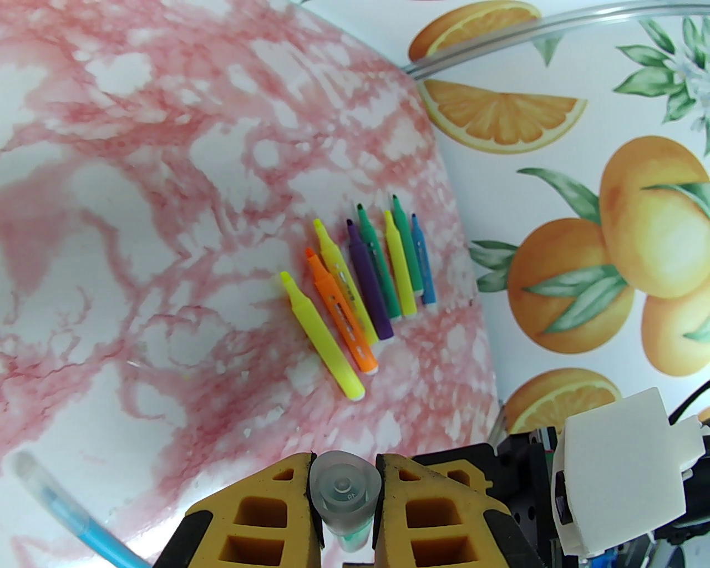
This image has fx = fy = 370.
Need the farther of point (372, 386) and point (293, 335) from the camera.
Point (372, 386) is the more distant one.
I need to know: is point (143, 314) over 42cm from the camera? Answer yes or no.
No
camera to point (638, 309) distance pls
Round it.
55cm, roughly.
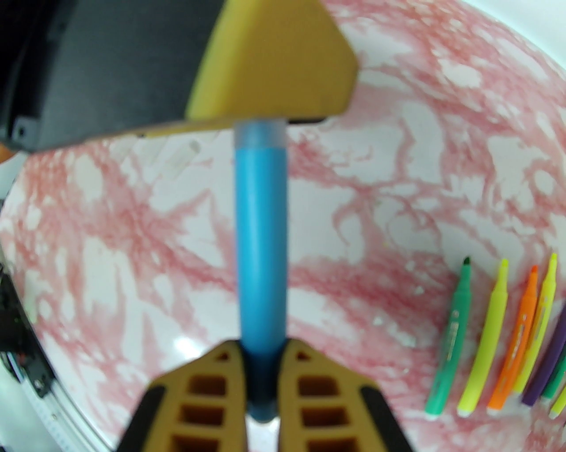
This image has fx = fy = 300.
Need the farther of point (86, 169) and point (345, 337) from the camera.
Point (86, 169) is the more distant one.
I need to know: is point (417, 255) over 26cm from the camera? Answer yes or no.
No
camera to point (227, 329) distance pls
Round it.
21cm, roughly.
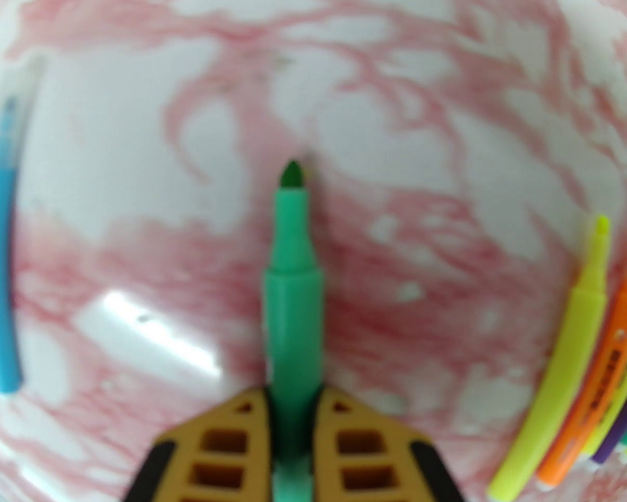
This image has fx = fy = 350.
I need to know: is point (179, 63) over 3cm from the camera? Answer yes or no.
Yes
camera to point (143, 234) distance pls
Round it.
9cm, roughly.
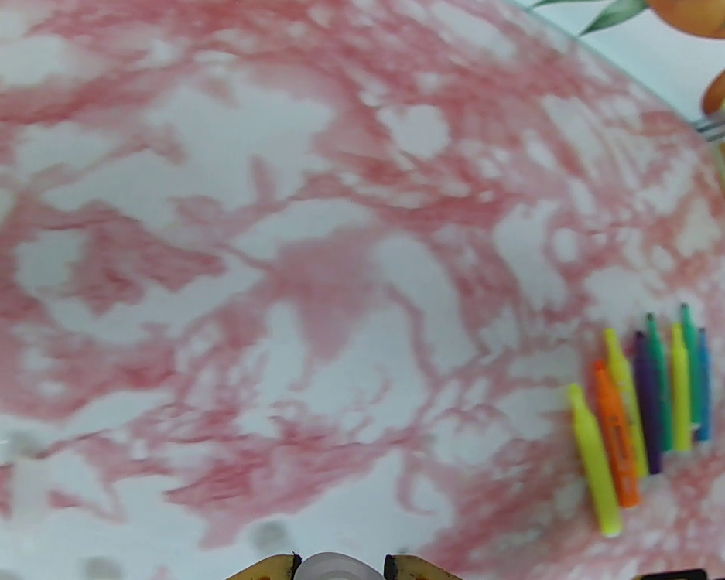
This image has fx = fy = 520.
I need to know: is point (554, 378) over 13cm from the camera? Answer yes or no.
Yes
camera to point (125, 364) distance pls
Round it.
19cm, roughly.
